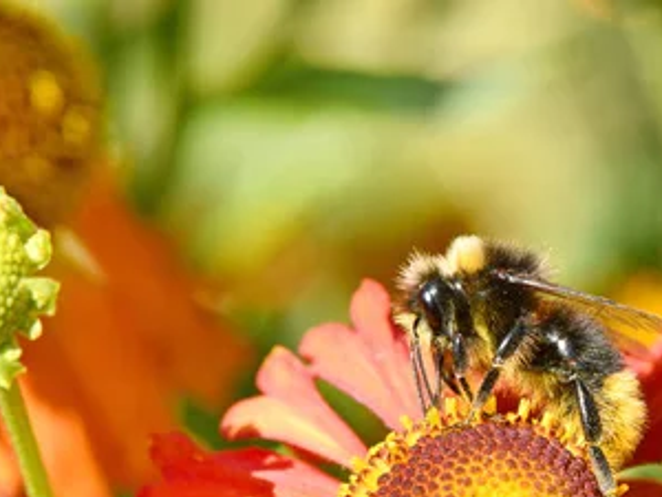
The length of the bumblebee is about 1.6 centimeters.
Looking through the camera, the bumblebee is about 15.2 centimeters away.
